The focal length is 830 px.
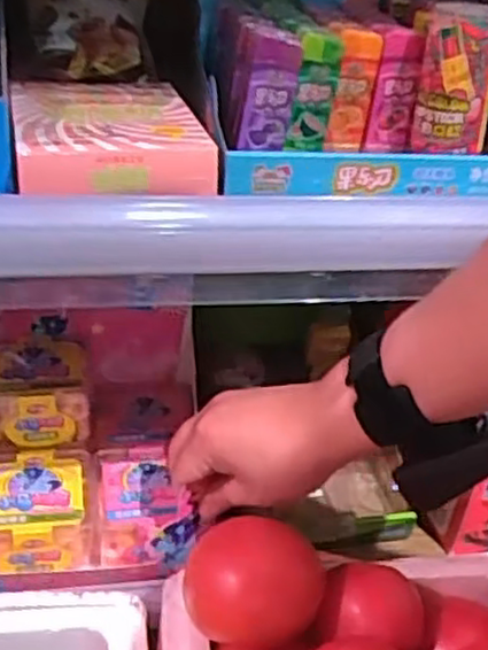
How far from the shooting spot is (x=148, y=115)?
0.479 meters

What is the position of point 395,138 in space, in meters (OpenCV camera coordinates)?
(0.094, -0.115, 0.518)

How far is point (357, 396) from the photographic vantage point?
44.0 cm

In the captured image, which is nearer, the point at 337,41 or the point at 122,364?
the point at 337,41

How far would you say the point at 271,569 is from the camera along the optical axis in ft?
1.479

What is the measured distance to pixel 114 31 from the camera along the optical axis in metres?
0.596

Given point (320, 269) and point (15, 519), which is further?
point (15, 519)

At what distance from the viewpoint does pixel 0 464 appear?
1.970 ft

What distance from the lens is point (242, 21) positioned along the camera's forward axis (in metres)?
0.488

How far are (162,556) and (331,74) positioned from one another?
0.322 meters

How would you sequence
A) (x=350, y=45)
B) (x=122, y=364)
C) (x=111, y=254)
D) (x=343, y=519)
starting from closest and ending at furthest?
(x=111, y=254) < (x=350, y=45) < (x=343, y=519) < (x=122, y=364)

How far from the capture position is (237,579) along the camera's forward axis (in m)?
0.452

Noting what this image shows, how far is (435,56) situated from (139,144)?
0.175 meters

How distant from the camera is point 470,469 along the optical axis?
0.443 m

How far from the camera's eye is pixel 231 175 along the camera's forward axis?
44.2 cm

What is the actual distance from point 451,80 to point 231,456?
9.83 inches

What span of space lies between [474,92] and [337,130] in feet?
0.272

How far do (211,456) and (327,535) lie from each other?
6.14 inches

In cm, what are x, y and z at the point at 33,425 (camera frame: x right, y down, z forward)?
(-15.2, 7.3, 60.5)

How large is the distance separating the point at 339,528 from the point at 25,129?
35.4 centimetres

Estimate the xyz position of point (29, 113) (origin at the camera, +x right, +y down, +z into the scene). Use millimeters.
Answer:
(-120, -119, 474)

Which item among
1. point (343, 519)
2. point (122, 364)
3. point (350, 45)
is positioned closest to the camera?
point (350, 45)

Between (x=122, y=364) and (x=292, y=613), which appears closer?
(x=292, y=613)
